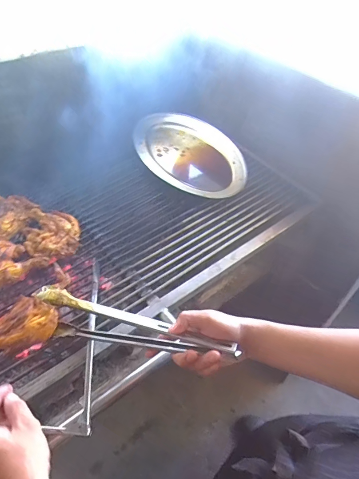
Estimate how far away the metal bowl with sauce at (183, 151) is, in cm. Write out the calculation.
Opposite edges: (135, 127), (246, 183)
True span ≈ 33.4 cm
Apparent span = √((246 - 135)² + (183 - 127)²) = 124 px
Focal length ≈ 340 px
Distance from the camera = focal length · true span / apparent span = 340 · 33.4 / 124 = 91.6 cm
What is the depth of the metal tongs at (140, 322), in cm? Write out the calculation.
Opposite edges: (37, 290), (241, 355)
True span ≈ 34.4 cm
Apparent span = √((241 - 37)² + (355 - 290)²) = 214 px
Distance from the camera = focal length · true span / apparent span = 340 · 34.4 / 214 = 54.7 cm
